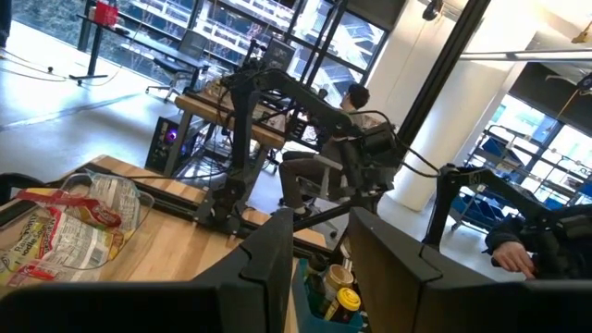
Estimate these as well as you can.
depth check: point (548, 68) vs point (25, 243), which is farther
Format: JSON -> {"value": "point (548, 68)"}
is point (95, 67) closer than 3 m to the camera
Format: JSON -> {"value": false}
What is the depth value of point (522, 58), in m? A rough figure will do. Format: JSON -> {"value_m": 3.0}
